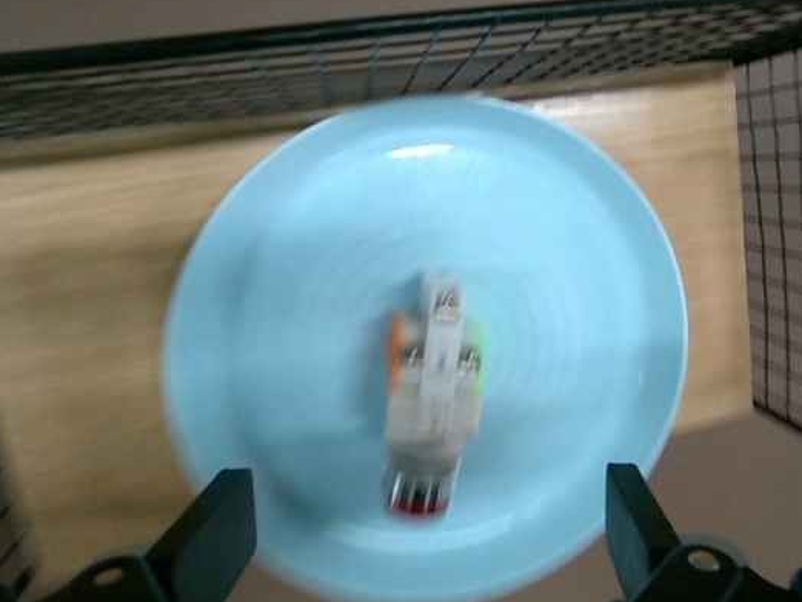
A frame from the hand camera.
sideways and up-down fingertip shift to the plate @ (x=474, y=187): Right 12 millimetres and up 82 millimetres.
gripper advance to level with the plate: 75 millimetres.
